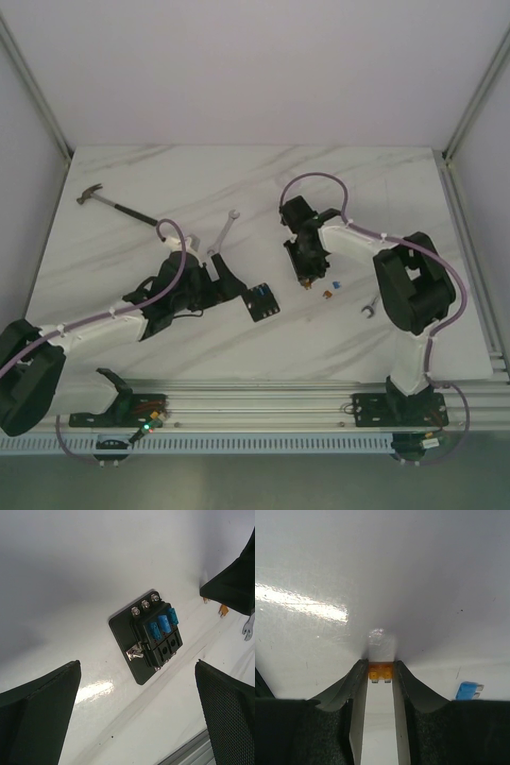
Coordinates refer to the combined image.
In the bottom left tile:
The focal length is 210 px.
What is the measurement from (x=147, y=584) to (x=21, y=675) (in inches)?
5.87

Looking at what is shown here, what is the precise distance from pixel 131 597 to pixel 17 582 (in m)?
0.104

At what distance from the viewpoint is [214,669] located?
0.121m

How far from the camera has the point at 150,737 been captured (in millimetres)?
266

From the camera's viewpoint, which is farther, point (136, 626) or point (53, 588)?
point (136, 626)

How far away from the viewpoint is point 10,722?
7.3 cm

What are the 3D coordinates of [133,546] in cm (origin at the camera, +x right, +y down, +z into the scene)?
(0.6, -9.1, 20.7)

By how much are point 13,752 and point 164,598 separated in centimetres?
20.7

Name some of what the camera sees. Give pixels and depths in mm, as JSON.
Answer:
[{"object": "fuse box", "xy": [150, 640], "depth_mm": 215}]

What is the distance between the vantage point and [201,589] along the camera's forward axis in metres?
0.277

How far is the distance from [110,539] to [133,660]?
0.396ft

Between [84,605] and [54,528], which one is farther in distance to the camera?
[84,605]

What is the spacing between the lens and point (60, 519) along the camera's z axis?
0.162 m

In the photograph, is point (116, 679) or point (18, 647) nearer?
point (18, 647)

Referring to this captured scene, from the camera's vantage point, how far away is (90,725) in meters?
0.207

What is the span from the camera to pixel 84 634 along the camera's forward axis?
0.189 metres

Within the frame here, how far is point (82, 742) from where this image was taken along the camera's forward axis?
0.205m

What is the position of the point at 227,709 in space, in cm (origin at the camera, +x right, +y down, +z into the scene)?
(4.6, 3.4, 9.4)
